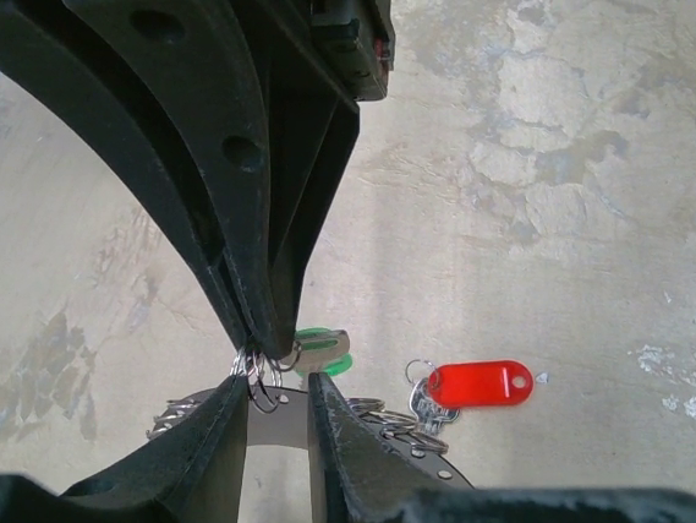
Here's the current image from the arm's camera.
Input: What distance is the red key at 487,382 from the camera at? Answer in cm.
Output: Approximately 25.2 centimeters.
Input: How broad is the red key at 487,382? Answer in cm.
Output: Approximately 2.1 centimeters.
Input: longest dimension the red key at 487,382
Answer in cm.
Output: Approximately 4.9 centimeters.
